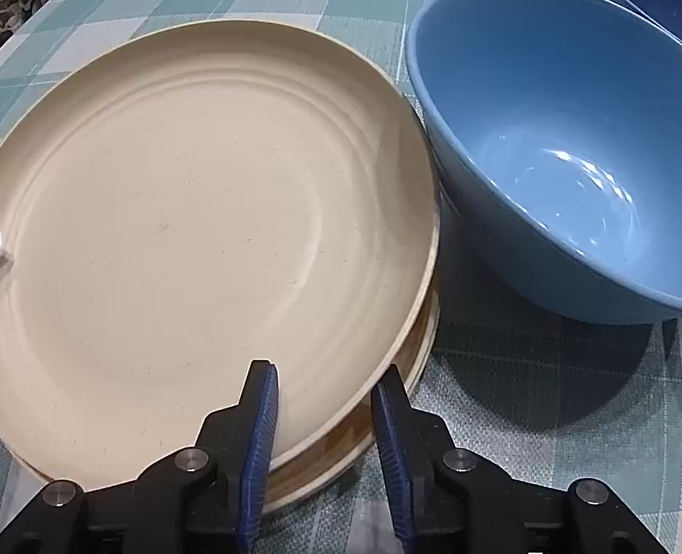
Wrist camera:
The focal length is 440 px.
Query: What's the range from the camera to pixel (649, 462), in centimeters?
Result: 15 centimetres.
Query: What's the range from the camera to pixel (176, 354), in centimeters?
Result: 14 centimetres.
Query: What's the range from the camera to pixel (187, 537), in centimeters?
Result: 6 centimetres.
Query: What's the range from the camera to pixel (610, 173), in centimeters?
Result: 20 centimetres.
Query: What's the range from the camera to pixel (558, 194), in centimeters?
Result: 20 centimetres.
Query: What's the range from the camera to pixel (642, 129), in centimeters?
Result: 18 centimetres.
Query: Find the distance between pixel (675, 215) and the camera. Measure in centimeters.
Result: 17 centimetres.
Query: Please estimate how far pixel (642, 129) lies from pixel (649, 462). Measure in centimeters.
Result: 16 centimetres.
